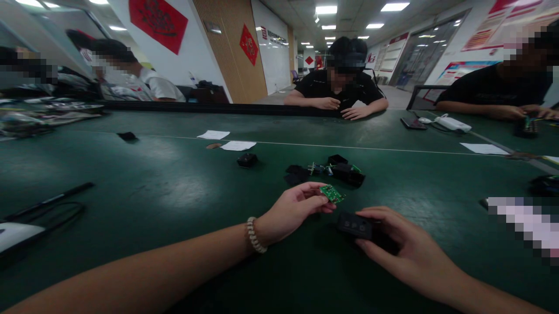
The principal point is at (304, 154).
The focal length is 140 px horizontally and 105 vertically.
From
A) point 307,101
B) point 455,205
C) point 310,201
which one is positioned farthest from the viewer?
point 307,101

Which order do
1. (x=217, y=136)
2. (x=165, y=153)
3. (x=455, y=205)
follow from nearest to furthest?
1. (x=455, y=205)
2. (x=165, y=153)
3. (x=217, y=136)

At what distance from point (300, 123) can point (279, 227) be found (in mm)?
596

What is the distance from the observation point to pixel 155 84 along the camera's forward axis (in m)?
1.175

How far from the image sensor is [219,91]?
2232mm

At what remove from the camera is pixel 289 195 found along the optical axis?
23.7 cm

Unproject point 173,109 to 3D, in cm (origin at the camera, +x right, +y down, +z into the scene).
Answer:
(-76.2, -35.0, 81.9)

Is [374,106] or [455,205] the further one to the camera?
[374,106]

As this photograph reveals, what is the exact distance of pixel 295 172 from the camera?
0.374 meters

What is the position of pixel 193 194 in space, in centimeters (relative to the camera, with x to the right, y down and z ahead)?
(-24.7, 12.0, 31.6)

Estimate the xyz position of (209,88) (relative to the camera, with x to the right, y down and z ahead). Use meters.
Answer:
(-1.446, -1.348, 2.140)

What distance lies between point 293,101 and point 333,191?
2.575ft

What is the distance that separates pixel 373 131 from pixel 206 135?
694 millimetres

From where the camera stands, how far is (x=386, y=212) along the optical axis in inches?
8.33

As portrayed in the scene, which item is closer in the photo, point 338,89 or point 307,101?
point 307,101

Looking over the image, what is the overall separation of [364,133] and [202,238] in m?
0.618

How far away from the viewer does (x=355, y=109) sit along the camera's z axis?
28.39 inches

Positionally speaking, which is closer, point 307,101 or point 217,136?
point 217,136

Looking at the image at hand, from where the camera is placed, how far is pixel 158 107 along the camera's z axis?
849 mm

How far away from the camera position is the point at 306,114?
76.4cm

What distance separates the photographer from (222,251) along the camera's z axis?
0.598 ft

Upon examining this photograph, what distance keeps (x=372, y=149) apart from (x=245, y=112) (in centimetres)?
69.8

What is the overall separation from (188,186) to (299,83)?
97.7 cm
